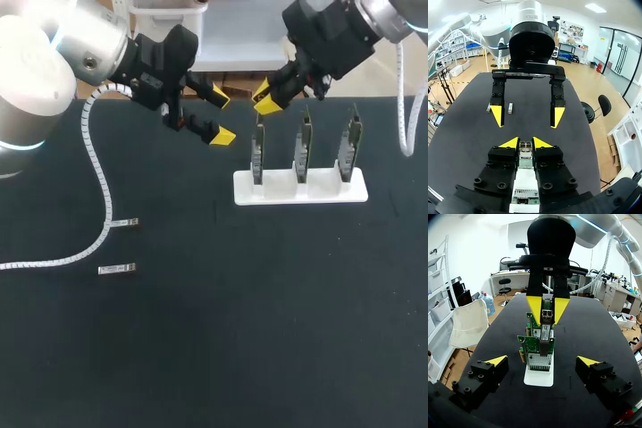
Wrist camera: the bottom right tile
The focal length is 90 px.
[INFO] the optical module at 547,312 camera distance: 0.12 m.
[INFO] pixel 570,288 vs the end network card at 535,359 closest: The end network card at 535,359.
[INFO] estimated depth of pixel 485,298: 1.74 m.
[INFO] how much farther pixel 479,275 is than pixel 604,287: 0.28 m.
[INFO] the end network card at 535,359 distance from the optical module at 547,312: 0.11 m.
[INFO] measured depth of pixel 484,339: 0.35 m.
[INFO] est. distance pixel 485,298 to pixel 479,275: 0.87 m.
